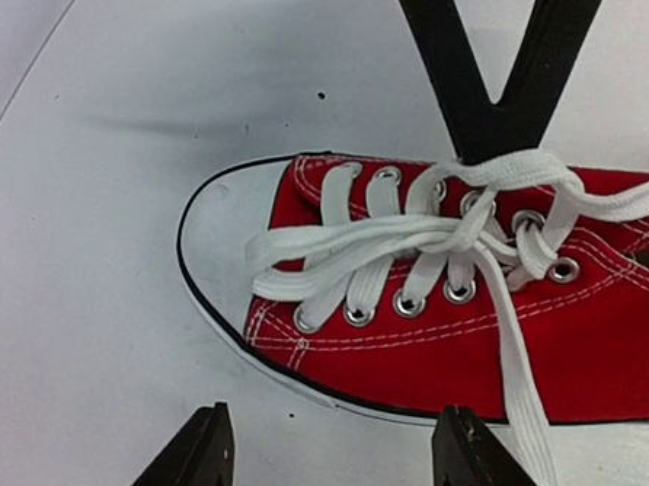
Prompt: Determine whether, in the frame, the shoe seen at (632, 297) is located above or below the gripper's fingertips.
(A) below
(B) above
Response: B

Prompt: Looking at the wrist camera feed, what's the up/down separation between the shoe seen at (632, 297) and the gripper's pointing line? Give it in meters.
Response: 0.006 m up

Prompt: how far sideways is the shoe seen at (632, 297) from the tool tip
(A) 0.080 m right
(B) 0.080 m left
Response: A

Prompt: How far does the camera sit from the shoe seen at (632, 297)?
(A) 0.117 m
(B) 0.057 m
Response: A

